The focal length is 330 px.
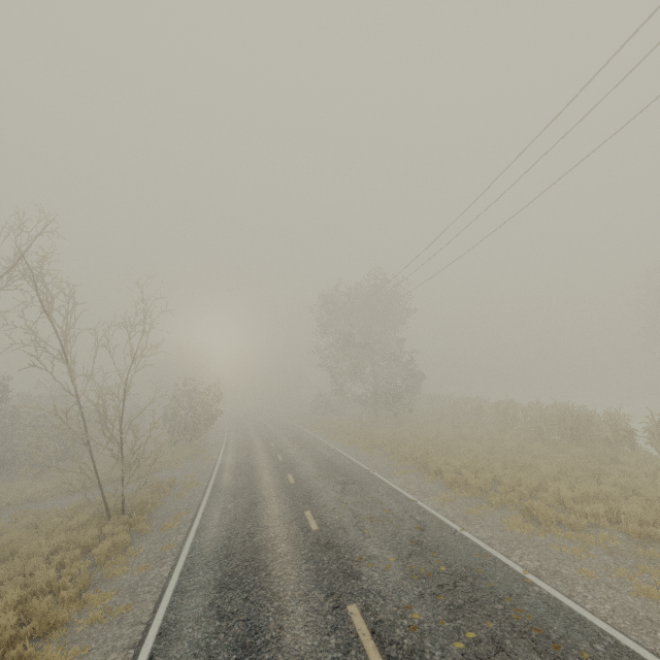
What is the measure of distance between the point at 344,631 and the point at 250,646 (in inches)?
62.9

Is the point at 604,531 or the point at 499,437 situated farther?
the point at 499,437

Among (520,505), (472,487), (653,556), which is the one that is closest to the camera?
(653,556)

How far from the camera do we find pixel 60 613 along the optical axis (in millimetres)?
7023

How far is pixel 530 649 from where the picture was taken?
4.87m

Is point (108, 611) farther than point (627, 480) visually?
No

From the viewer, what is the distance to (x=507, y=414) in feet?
70.5

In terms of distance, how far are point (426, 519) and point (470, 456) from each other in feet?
22.4

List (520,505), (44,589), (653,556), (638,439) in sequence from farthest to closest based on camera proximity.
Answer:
(638,439) > (520,505) > (44,589) > (653,556)

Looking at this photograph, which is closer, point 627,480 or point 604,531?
point 604,531

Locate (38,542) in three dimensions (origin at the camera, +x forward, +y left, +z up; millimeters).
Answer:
(11320, 9994, -7305)

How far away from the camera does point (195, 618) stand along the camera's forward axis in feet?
21.0

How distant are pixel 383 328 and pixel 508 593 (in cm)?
2571

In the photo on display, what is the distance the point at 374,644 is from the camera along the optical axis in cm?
521

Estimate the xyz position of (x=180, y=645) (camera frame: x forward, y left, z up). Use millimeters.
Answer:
(5770, 2605, -5508)

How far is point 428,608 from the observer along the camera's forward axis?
5.87m

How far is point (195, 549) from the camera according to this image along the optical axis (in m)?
9.36

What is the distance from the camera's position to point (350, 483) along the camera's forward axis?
13539 millimetres

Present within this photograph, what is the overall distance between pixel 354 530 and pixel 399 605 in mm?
3279

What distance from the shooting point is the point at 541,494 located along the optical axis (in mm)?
10289

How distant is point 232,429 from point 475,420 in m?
25.8

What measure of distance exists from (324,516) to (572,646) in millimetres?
6782
